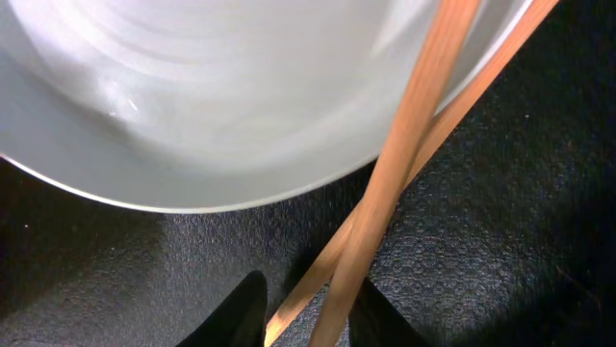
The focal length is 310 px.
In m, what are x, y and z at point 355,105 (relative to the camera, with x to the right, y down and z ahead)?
(0.014, -0.019, 0.088)

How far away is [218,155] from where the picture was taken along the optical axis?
96 mm

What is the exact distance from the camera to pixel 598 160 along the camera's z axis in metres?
0.09

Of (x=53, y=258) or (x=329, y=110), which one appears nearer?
(x=329, y=110)

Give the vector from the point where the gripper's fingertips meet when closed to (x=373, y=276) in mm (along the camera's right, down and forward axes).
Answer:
(22, -2, 5)

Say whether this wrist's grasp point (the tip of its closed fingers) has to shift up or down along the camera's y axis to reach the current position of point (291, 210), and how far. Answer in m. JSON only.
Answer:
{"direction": "up", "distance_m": 0.023}

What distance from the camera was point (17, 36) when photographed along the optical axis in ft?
0.32

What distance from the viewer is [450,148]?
9.3 cm

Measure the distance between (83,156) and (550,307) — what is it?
148mm

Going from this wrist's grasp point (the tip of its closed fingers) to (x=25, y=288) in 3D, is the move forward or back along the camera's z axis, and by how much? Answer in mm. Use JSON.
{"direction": "forward", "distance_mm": 19}

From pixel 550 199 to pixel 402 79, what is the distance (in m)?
0.06

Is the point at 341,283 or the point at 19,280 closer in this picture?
the point at 341,283

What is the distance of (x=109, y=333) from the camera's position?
112 mm

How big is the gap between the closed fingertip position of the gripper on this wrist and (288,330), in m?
0.02

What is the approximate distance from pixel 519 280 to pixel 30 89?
162 mm

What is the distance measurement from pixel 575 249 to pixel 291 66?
3.97 inches

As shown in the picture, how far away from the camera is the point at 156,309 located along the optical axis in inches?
4.30

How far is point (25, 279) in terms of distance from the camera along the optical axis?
0.371 feet

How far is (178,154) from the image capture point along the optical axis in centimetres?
9.7

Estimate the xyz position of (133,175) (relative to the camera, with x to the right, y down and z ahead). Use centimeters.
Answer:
(-5.0, 0.1, 9.1)

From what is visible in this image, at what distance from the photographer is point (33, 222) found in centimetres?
11.0

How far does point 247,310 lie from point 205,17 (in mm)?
83

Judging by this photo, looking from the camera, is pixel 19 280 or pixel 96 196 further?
pixel 19 280

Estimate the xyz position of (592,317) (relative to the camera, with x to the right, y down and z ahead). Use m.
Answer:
(0.087, 0.044, 0.094)

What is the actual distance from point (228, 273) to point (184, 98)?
5.9 cm
